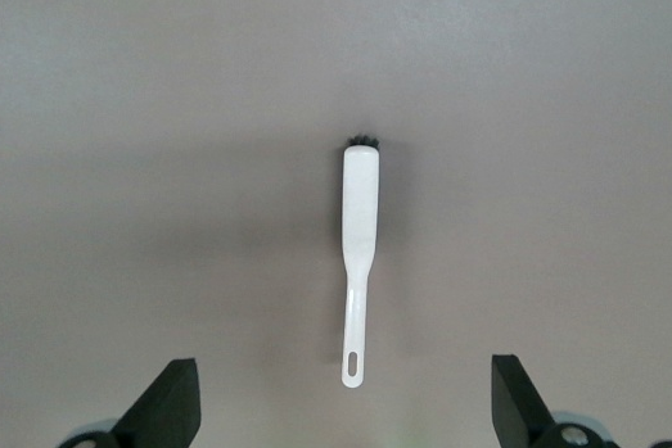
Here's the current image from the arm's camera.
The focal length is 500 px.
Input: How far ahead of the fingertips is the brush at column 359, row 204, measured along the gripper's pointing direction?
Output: 39.7 centimetres
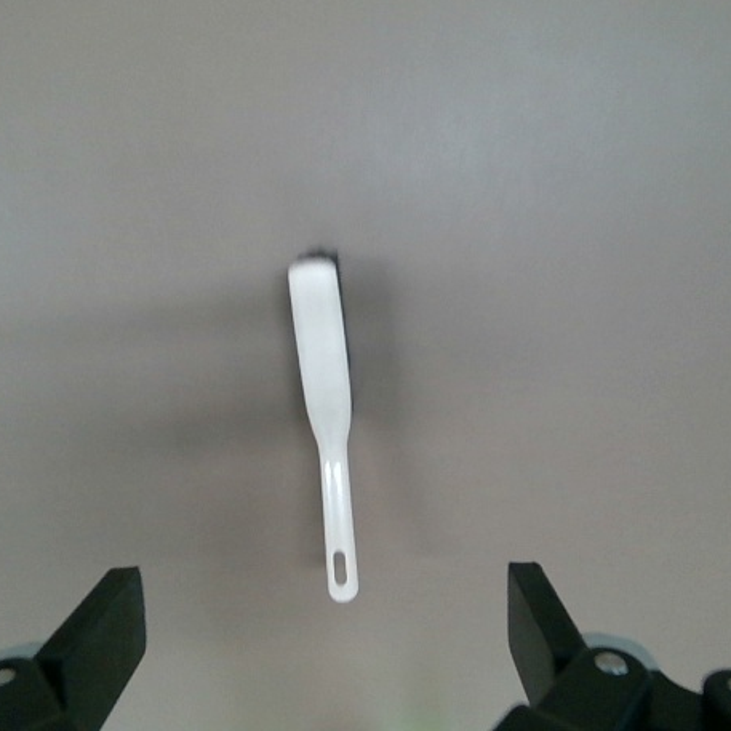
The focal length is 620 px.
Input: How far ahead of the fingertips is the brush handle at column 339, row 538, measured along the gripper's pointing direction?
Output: 33.6 centimetres
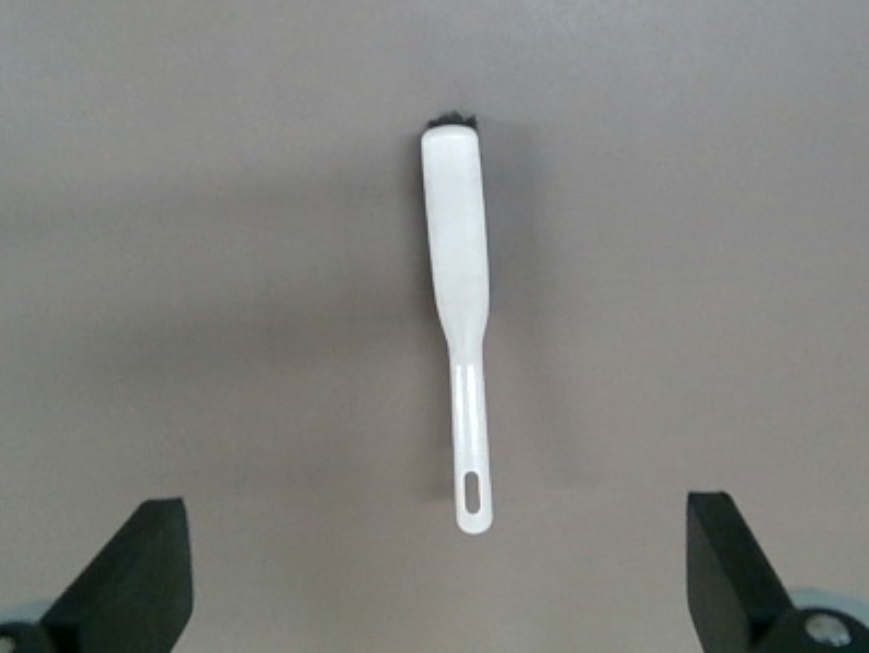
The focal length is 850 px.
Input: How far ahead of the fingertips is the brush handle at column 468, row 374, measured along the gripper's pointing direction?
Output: 41.6 centimetres
